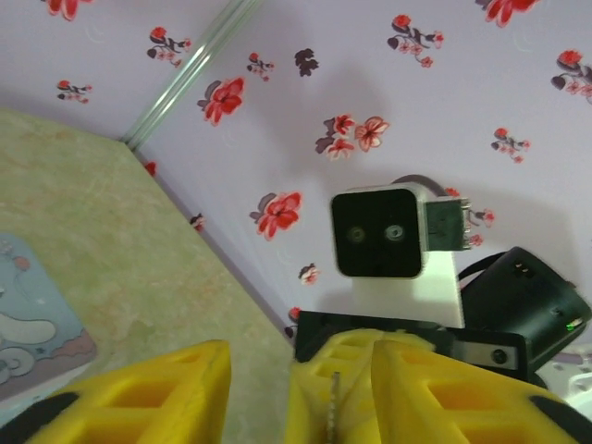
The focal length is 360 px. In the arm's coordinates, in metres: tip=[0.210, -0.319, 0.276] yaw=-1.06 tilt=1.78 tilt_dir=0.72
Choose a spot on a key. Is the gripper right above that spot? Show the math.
Key: pixel (333, 407)
Going straight down, the gripper lands: below the image
Gap right in the image ≈ 0.020 m
Gap up in the image ≈ -0.002 m
Image right, in the arm's axes = (cos(yaw), sin(yaw)) = (cos(-1.06), sin(-1.06)) = (0.489, -0.872)
Image up, in the arm's axes = (-sin(yaw), cos(yaw)) = (0.872, 0.489)
Move = gap right × image right + gap up × image up = 0.020 × (0.489, -0.872) + (-0.002) × (0.872, 0.489) = (0.008, -0.018) m
Target = tip + move = (0.210, -0.319) + (0.008, -0.018) = (0.218, -0.337) m
Distance to move = √(0.008² + (-0.018)²) = 0.01970 m
Lined up (within 0.02 m)? 0.01970 < 0.02, so yes
